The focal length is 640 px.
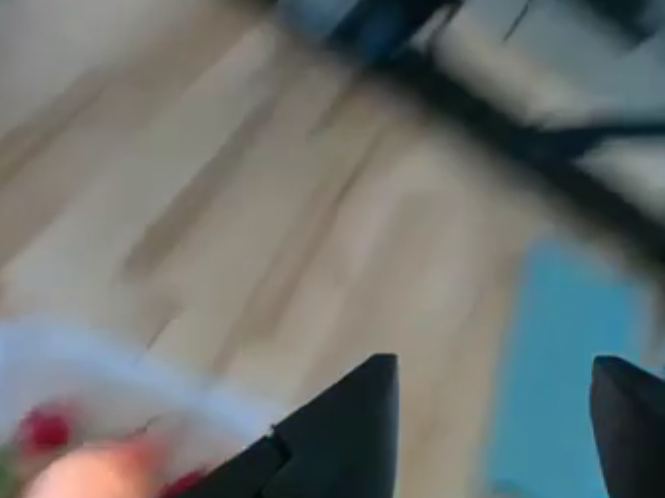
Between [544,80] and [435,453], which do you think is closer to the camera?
[435,453]

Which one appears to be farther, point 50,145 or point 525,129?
point 525,129

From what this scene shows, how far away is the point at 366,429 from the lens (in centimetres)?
7.7

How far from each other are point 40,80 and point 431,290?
29.3 centimetres

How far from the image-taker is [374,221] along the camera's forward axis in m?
0.48

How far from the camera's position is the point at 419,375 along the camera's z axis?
43.0 centimetres

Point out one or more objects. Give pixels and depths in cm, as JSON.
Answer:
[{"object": "pink-orange peach ball", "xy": [86, 485], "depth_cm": 30.4}]

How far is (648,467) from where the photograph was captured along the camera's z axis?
3.07 inches

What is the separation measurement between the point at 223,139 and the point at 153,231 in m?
0.09

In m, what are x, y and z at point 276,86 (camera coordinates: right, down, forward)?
(-0.041, -0.127, 0.521)

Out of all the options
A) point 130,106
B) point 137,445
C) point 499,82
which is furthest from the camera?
point 499,82

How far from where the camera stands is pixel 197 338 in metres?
0.39

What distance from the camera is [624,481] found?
0.282 ft

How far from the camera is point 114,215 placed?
0.42m

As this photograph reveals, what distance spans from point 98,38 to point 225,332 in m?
0.23

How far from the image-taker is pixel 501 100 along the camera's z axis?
57.8cm

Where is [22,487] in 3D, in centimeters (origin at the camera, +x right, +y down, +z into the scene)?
(-14.5, 11.4, 32.8)
